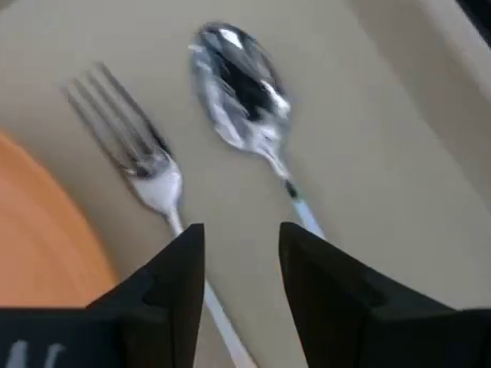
Q: i'm wondering: would 0.07 metres forward take the fingertips past the spoon at pixel [240, 90]? (Y/N)
A: Y.
Q: Please indicate whether the fork at pixel [118, 123] is to the right or left of the gripper jaws in the image.
A: left
Q: Compared with the spoon at pixel [240, 90], which side is the fork at pixel [118, 123] on in the image, left or right?
A: left
Q: In the image, which vertical direction moves the gripper away from the fork at pixel [118, 123]?
A: down
